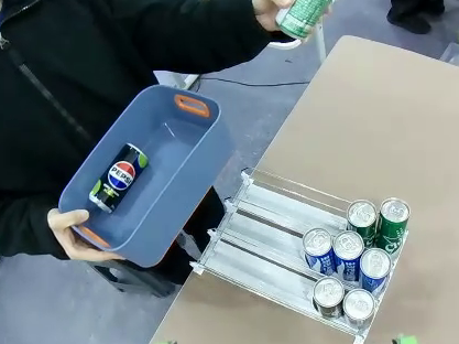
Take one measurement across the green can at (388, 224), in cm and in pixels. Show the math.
Actual size: about 5.1 cm
Opposite edges: (377, 222), (406, 228)
Size in the image = sqrt((406 - 377)^2 + (228 - 222)^2) = 30 px
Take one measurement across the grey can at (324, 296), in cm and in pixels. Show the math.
Actual size: about 4.9 cm
Opposite edges: (312, 295), (342, 299)
Size in the image = sqrt((342 - 312)^2 + (299 - 295)^2) = 30 px
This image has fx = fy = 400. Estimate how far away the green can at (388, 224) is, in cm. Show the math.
Depth = focal length * actual size / size in the image = 400 * 5.1 / 30 = 68.0 cm
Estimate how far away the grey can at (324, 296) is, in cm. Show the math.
Depth = focal length * actual size / size in the image = 400 * 4.9 / 30 = 65.3 cm
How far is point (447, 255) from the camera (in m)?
0.75
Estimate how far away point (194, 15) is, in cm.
62.5
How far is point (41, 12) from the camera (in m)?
0.51
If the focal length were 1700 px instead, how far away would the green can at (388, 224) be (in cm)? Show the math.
Depth = focal length * actual size / size in the image = 1700 * 5.1 / 30 = 289.0 cm
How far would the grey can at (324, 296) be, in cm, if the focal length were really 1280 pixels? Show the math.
Depth = focal length * actual size / size in the image = 1280 * 4.9 / 30 = 209.1 cm
